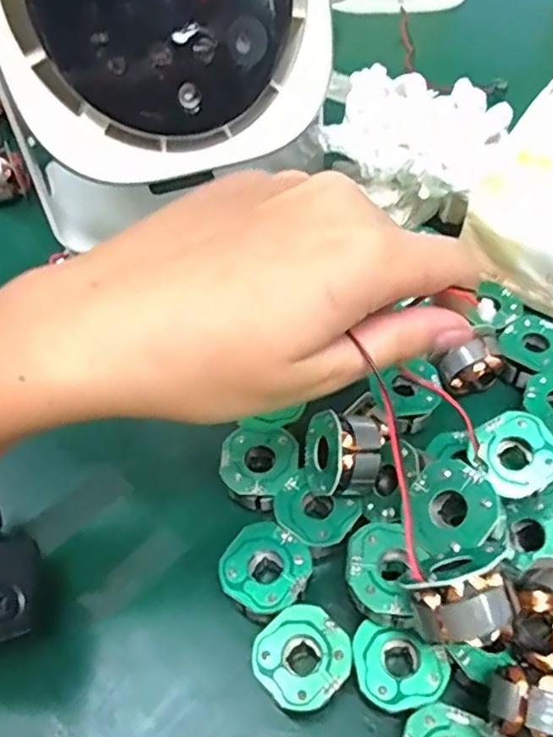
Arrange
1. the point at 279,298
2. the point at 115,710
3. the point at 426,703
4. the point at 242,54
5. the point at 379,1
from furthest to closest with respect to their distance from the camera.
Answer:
the point at 379,1
the point at 242,54
the point at 115,710
the point at 426,703
the point at 279,298

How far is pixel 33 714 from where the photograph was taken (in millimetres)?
217

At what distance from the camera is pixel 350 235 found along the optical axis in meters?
0.165

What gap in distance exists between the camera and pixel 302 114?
30.7cm

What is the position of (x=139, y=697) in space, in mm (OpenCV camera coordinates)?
(-47, 115, 219)

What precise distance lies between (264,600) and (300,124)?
0.221 metres

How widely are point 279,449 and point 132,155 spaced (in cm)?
15.2

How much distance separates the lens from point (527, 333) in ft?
0.929

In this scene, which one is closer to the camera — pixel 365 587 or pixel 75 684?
pixel 365 587

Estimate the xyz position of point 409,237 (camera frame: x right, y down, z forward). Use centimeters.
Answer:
(3.7, -3.6, 17.2)

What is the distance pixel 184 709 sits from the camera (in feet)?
0.707

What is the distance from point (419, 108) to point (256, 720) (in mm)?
314

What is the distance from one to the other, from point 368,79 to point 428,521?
0.263 m

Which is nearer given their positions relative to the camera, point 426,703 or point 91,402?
point 91,402

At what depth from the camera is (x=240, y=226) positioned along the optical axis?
0.558 ft

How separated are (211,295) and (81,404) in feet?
0.142

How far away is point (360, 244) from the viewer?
164 mm

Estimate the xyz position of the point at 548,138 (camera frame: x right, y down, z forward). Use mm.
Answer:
(124, -105, 280)

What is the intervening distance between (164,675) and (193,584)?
0.108 ft

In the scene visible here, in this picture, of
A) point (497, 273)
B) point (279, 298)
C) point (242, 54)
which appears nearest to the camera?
point (279, 298)

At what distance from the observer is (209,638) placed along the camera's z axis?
0.749ft

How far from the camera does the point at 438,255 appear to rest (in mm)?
175

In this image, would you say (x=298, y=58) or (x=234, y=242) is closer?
(x=234, y=242)
